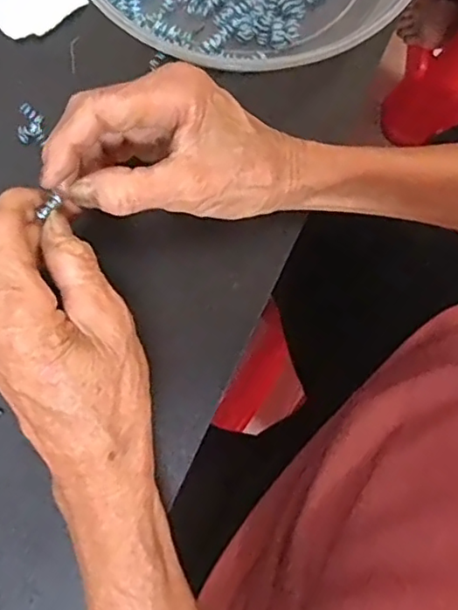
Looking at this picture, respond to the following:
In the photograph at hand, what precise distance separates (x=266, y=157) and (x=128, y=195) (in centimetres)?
6.8

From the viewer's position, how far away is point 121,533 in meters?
0.274

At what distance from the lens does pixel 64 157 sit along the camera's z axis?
0.256 meters

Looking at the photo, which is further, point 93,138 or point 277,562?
point 277,562

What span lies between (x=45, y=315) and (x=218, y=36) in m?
0.204

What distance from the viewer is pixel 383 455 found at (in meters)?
0.416

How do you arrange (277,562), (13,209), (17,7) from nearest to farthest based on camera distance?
(13,209) → (17,7) → (277,562)

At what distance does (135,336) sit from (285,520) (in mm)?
247

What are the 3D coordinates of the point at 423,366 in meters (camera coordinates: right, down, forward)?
(0.135, 0.038, 0.451)

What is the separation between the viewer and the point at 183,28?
1.106ft

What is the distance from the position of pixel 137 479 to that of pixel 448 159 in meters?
0.217

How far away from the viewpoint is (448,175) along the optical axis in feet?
1.026

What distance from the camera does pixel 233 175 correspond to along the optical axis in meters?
0.271

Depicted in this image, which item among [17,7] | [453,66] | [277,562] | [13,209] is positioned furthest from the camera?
[453,66]

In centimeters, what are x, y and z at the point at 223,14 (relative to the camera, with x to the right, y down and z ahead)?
(-0.3, -17.8, 34.0)

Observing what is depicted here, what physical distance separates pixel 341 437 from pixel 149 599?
0.213 meters

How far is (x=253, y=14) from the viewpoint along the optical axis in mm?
341

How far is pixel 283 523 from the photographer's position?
460mm

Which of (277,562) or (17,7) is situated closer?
(17,7)

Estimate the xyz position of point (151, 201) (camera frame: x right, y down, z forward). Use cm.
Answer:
(-3.5, -4.8, 26.6)

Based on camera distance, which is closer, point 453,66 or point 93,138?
point 93,138

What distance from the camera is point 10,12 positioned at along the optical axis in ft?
1.074

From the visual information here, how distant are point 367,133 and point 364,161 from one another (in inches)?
37.34
